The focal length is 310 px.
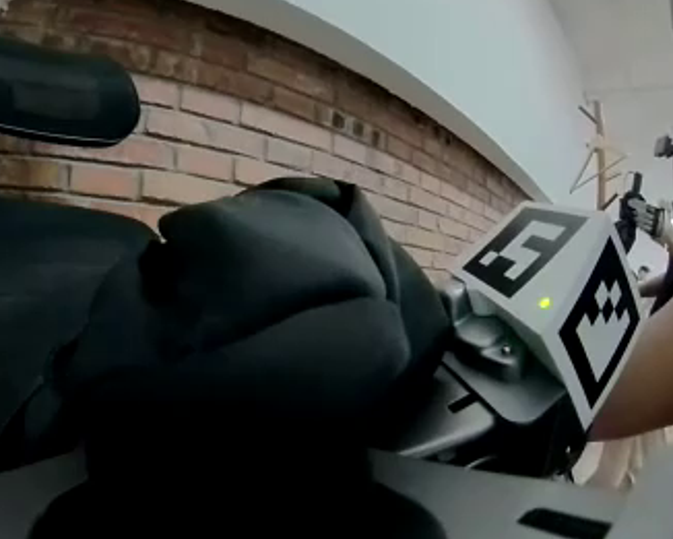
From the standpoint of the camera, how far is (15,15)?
0.766 ft

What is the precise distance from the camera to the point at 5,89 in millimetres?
161

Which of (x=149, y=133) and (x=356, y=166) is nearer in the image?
(x=149, y=133)

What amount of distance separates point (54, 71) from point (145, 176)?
9.38 inches

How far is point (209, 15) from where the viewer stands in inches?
18.41

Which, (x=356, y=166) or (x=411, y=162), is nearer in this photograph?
(x=356, y=166)

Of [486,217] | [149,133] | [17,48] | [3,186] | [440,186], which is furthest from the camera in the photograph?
[486,217]

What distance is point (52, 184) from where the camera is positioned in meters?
0.33

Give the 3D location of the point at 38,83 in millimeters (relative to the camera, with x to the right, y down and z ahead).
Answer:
(-289, -204, 193)

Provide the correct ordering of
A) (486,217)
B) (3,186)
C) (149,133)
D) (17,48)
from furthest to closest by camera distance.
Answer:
(486,217) → (149,133) → (3,186) → (17,48)

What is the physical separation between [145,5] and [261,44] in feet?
0.80

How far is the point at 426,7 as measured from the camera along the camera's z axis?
682 mm

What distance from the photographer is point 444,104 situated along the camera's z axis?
80.4cm

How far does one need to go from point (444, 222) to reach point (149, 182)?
0.95m

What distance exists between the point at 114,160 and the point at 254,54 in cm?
36.2

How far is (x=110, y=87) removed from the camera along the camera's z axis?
26.8 centimetres

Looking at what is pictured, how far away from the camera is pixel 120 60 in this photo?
0.38 metres

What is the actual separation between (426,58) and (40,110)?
31.13 inches

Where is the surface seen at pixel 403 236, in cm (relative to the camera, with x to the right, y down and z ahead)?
(19.7, -9.5, 94.7)

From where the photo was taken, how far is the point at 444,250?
1131 millimetres

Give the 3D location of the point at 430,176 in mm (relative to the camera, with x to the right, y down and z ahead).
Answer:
(305, -289, 1011)

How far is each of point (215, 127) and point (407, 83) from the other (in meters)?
0.48

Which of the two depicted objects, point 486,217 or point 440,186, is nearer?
point 440,186
